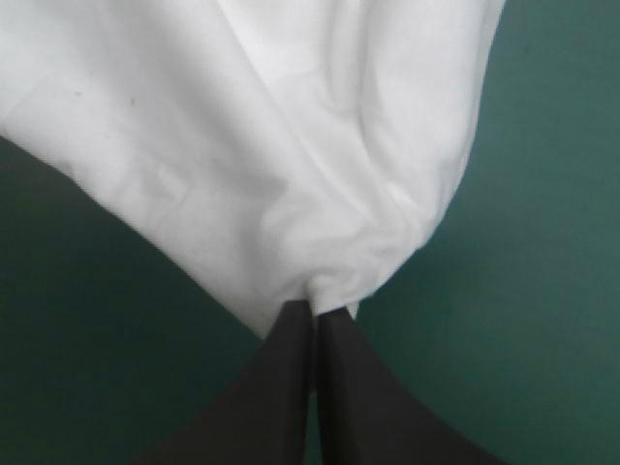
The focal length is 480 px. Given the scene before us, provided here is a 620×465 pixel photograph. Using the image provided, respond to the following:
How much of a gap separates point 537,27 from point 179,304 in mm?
174

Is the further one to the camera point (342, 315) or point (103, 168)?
point (103, 168)

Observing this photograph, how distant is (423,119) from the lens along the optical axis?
0.559 feet

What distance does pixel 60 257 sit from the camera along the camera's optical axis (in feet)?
0.657

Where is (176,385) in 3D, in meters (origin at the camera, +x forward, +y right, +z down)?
(0.198, -0.054, 0.072)

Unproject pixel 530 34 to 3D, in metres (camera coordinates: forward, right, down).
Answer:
(0.179, 0.082, -0.065)

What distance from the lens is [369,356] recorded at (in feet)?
0.300

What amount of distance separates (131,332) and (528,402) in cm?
15.8

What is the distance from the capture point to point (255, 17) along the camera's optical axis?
179 mm

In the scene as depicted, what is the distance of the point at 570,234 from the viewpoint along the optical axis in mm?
177

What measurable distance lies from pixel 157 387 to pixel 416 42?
6.66 inches

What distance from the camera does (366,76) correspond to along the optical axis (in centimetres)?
17.4

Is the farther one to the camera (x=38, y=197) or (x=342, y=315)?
(x=38, y=197)

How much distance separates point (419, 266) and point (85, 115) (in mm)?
138

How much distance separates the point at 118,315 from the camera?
0.199m

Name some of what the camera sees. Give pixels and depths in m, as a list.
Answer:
- fabric [243, 127]: 0.164 m

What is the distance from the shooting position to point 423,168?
0.545 ft
